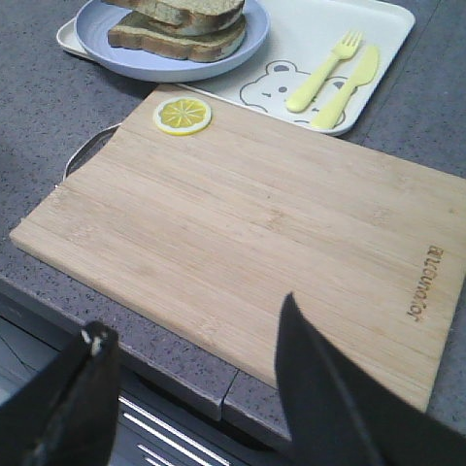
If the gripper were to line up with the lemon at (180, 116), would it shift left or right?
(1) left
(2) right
1
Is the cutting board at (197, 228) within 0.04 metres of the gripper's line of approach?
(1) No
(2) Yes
1
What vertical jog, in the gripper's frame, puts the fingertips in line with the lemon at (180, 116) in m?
Up by 0.003 metres.
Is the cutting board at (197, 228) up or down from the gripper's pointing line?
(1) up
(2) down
2
